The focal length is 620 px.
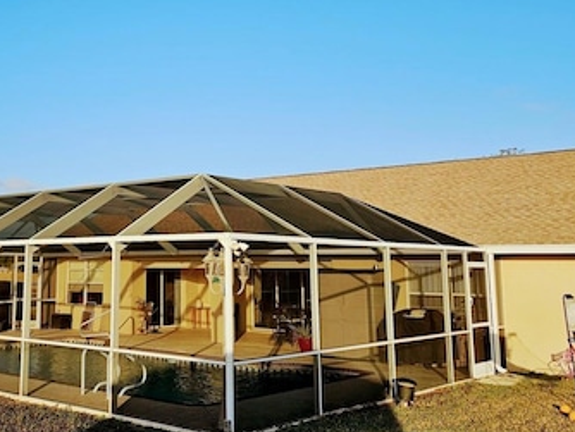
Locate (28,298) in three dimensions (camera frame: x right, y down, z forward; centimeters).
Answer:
(-383, 124, 880)

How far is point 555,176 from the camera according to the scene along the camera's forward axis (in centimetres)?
1553

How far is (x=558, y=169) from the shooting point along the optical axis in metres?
15.9

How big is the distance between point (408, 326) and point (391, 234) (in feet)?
12.5

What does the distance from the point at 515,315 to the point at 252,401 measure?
6.23 m

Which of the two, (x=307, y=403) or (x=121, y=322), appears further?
(x=121, y=322)

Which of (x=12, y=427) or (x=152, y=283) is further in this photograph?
(x=152, y=283)

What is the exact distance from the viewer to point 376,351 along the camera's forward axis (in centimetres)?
1478

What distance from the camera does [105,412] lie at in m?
7.98

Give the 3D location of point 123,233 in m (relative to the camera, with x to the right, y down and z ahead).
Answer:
(-2.14, 0.23, 7.84)

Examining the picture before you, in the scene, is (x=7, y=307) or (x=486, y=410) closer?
(x=486, y=410)

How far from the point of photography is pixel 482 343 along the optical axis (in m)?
12.8

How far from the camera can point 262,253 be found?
1309 centimetres

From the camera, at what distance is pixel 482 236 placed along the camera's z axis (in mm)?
13244

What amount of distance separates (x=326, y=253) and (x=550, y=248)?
4.04m

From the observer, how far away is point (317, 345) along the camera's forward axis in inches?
320

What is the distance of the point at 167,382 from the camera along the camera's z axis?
11.3 metres

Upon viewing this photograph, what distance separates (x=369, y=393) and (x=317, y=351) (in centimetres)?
243

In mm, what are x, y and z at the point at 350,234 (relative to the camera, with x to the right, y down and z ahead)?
(863, 259, 9219)

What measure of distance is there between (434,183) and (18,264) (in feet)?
38.6

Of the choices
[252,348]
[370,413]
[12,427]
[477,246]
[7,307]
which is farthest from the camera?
[7,307]

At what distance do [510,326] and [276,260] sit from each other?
4962mm

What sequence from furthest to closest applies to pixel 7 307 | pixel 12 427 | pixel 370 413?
pixel 7 307
pixel 370 413
pixel 12 427
